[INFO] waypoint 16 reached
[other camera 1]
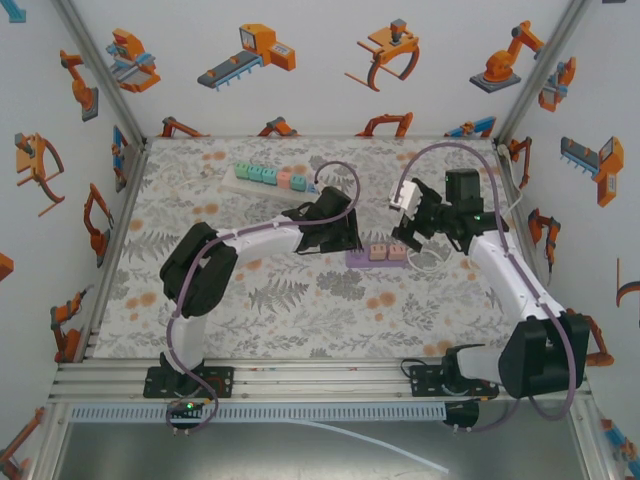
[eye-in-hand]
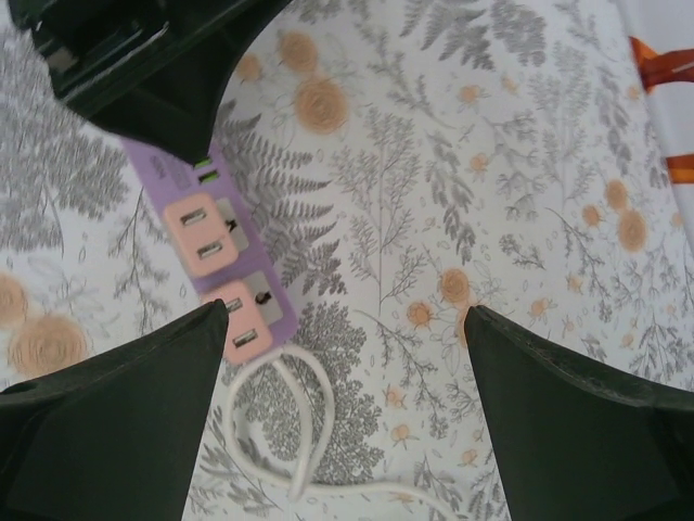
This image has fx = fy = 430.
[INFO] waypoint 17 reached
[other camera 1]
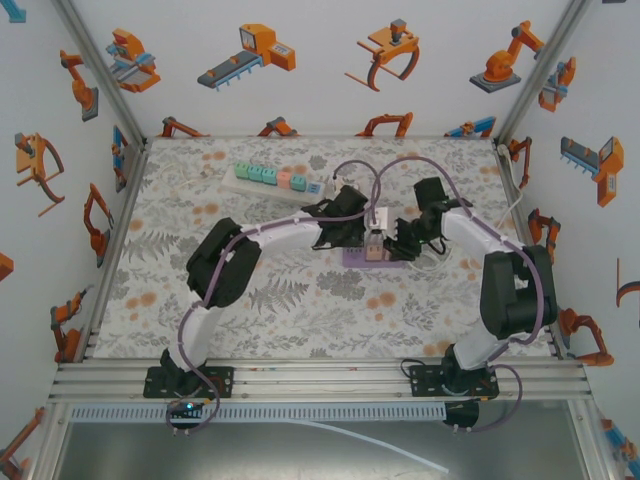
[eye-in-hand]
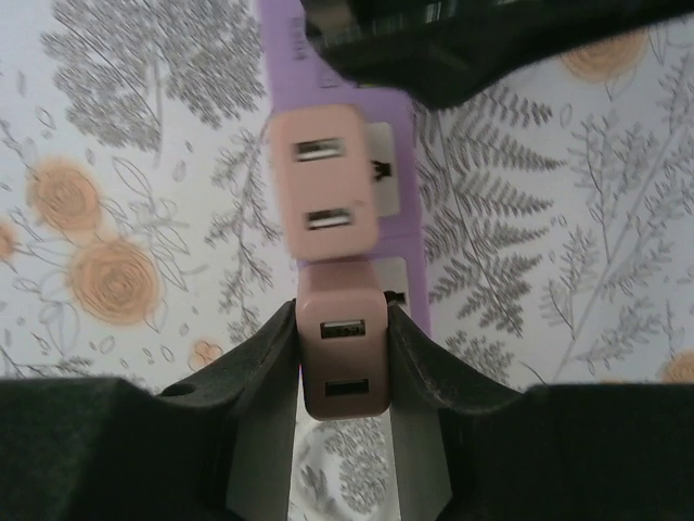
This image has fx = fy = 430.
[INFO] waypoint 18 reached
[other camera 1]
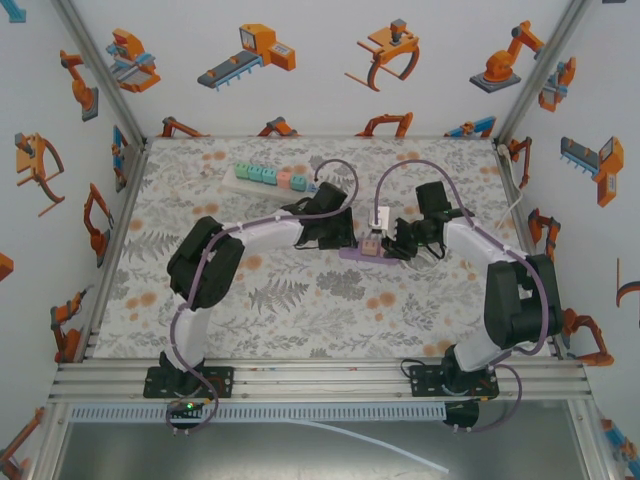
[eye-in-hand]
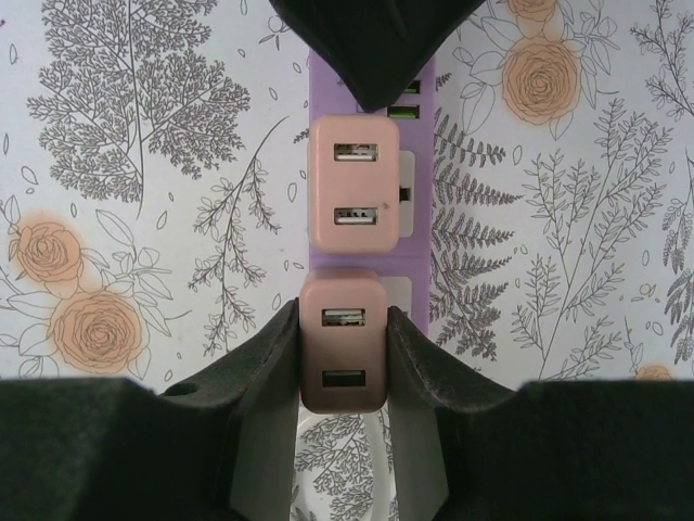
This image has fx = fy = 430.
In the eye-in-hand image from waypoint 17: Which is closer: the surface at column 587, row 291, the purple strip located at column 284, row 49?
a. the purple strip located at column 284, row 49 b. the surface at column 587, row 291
a
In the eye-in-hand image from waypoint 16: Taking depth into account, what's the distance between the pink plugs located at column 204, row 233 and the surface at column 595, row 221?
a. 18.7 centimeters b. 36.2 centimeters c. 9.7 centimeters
b
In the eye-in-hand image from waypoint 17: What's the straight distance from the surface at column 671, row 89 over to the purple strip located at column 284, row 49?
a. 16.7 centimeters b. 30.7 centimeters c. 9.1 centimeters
a
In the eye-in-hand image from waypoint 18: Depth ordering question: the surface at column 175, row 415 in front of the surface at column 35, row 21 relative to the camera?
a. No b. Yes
b
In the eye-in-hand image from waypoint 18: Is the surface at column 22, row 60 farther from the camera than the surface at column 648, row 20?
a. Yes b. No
b
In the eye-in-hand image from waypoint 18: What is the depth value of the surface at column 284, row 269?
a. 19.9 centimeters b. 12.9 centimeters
a
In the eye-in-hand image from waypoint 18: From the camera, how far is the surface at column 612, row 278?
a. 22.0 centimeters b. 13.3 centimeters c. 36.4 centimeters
a
